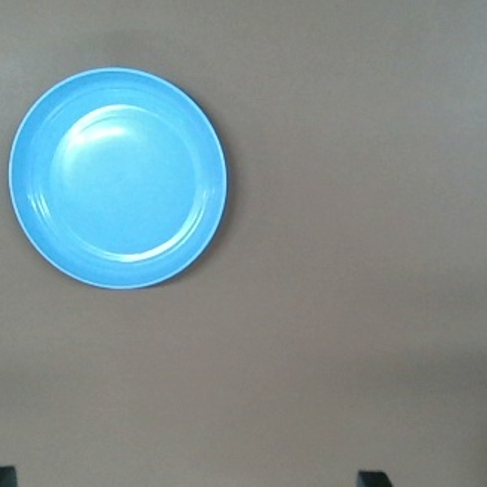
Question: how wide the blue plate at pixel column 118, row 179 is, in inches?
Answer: about 7.9 inches

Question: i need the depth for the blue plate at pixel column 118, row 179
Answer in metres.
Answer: about 0.544 metres

